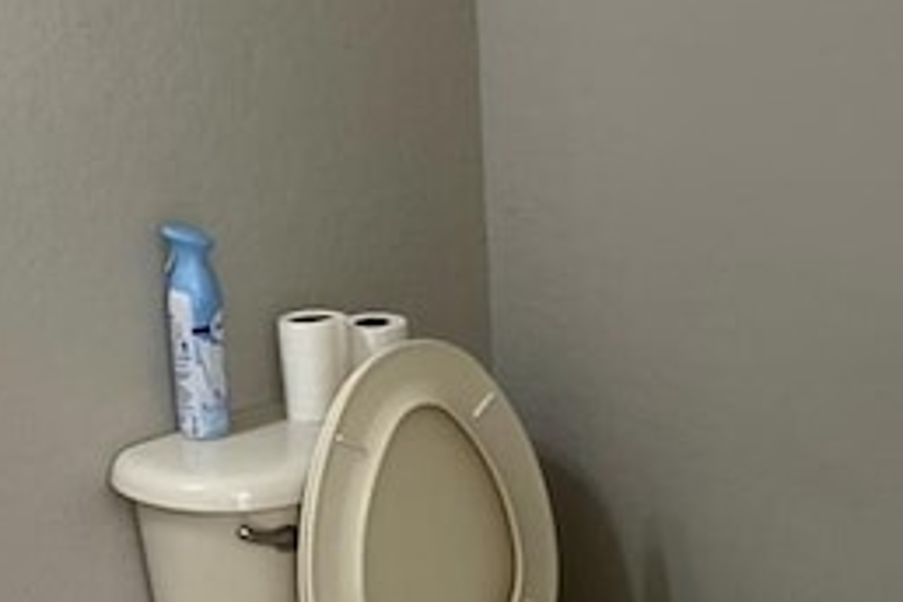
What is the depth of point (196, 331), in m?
2.350
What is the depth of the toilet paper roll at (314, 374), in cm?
241.8
